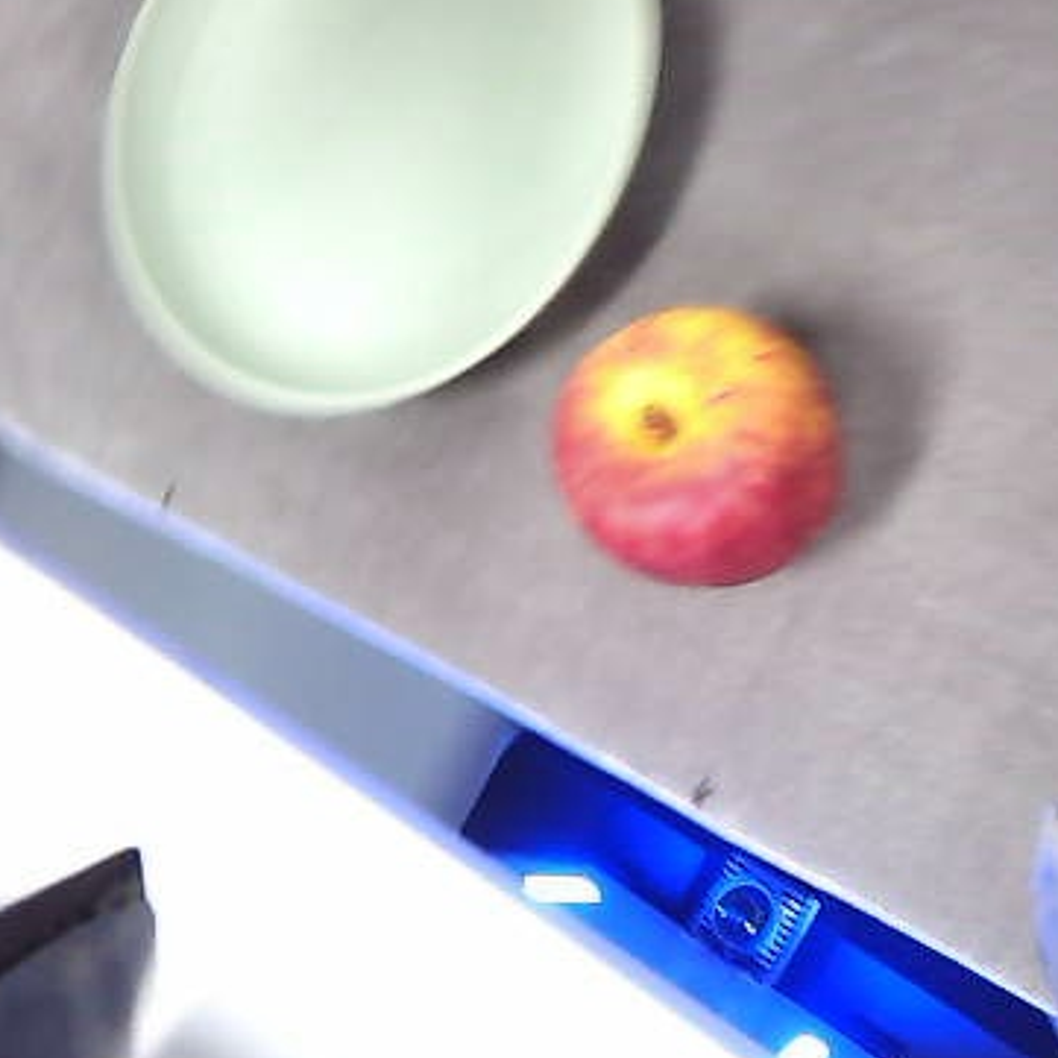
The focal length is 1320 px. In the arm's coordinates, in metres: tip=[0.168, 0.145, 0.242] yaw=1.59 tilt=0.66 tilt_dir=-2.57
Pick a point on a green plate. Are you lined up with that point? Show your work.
Green plate: at (379, 127)
Where the gripper would land if it went straight down: (930, 876)
Offset right in the image ≈ -0.173 m
Offset up in the image ≈ 0.244 m
Image right, in the arm's axes = (cos(yaw), sin(yaw)) = (cos(1.59), sin(1.59)) = (-0.019, 1.000)
Image up, in the arm's axes = (-sin(yaw), cos(yaw)) = (-1.000, -0.019)
Move = offset right · image right + offset up · image up = -0.173 · (-0.019, 1.000) + 0.244 · (-1.000, -0.019) = (-0.241, -0.178) m
New position = tip + move = (0.168, 0.145) + (-0.241, -0.178) = (-0.073, -0.033) m
Length of the move = √((-0.241)² + (-0.178)²) = 0.300 m
Lined up (within 0.02 m)? 0.300 ≥ 0.02, so no
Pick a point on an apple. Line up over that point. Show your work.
Apple: at (696, 420)
Where the gripper would land if it went straight down: (930, 876)
Offset right in the image ≈ -0.043 m
Offset up in the image ≈ 0.109 m
Image right, in the arm's axes = (cos(yaw), sin(yaw)) = (cos(1.59), sin(1.59)) = (-0.019, 1.000)
Image up, in the arm's axes = (-sin(yaw), cos(yaw)) = (-1.000, -0.019)
Move = offset right · image right + offset up · image up = -0.043 · (-0.019, 1.000) + 0.109 · (-1.000, -0.019) = (-0.108, -0.045) m
New position = tip + move = (0.168, 0.145) + (-0.108, -0.045) = (0.060, 0.100) m
Length of the move = √((-0.108)² + (-0.045)²) = 0.117 m
Lined up before moving (within 0.02 m)? 0.117 ≥ 0.02, so no
